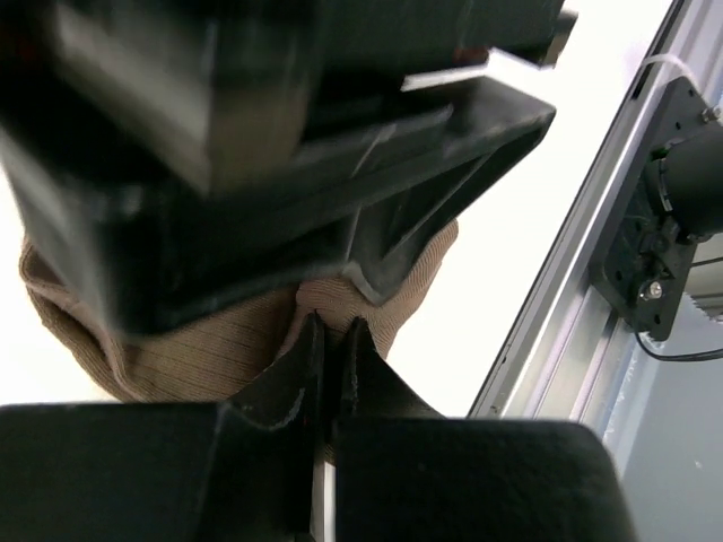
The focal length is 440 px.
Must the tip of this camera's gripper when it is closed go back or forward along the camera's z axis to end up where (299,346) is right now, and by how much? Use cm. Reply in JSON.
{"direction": "back", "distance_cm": 3.6}

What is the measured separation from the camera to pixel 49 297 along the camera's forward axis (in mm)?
124

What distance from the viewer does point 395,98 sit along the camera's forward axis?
2.52 inches

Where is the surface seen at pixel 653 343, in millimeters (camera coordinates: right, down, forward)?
(176, 42, 262)

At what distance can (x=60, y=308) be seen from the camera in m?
0.13

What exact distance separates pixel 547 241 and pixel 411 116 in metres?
0.21

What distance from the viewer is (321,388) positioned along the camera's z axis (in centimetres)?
8.6

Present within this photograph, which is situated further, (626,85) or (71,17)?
(626,85)

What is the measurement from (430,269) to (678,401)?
0.22 meters

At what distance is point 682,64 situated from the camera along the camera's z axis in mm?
338

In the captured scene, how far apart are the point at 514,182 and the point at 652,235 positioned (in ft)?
0.34

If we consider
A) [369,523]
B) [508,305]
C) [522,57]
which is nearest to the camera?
[369,523]

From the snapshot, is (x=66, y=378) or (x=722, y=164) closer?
(x=66, y=378)

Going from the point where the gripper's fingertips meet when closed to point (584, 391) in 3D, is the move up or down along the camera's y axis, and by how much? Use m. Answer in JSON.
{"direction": "down", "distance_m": 0.045}

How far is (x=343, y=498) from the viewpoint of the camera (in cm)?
2.9

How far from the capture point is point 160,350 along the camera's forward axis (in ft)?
0.45

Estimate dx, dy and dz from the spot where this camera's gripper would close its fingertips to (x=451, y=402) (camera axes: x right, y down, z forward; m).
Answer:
(0.047, 0.040, 0.050)

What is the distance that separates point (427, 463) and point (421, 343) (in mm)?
169

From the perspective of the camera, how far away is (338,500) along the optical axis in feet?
0.10

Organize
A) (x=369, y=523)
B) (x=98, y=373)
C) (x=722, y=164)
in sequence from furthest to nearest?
1. (x=722, y=164)
2. (x=98, y=373)
3. (x=369, y=523)

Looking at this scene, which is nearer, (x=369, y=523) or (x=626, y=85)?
(x=369, y=523)

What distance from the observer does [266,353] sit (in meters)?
0.15

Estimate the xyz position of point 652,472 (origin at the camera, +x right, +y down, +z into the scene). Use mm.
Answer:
(166, 112, 247)

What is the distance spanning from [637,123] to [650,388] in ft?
0.59

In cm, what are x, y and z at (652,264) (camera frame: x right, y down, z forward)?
(17.9, -0.6, 26.8)

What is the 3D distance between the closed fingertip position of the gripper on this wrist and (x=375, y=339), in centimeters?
1.2

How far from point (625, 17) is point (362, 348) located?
1.172 feet
